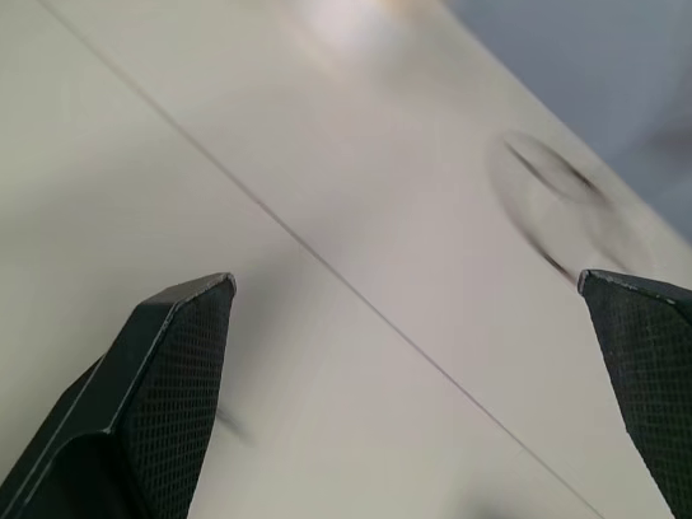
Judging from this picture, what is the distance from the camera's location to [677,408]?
7.3 cm

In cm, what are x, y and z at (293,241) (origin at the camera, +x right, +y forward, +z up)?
(-3.1, 29.3, 1.1)

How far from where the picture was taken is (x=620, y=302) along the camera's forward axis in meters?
0.09

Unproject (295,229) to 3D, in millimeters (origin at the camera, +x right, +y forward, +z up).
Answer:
(-30, 298, 18)

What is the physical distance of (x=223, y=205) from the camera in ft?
0.91

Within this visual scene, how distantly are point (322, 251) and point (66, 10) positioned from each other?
0.21 meters

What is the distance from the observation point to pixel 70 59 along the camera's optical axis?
0.28m

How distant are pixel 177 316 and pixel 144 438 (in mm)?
18

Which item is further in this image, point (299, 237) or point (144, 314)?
point (299, 237)

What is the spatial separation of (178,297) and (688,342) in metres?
0.08

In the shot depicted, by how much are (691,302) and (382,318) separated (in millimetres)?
231

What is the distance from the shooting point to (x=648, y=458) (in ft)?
0.27

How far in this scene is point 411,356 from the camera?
0.985ft

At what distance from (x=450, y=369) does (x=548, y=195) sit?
0.29m

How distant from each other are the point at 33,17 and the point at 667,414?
1.111 feet

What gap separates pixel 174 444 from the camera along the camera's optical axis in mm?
69

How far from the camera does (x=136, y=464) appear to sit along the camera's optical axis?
0.06 meters

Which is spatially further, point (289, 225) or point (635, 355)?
point (289, 225)

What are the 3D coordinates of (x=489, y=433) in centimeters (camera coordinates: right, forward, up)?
(8.5, 29.8, -10.3)

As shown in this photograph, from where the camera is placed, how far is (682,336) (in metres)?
0.07
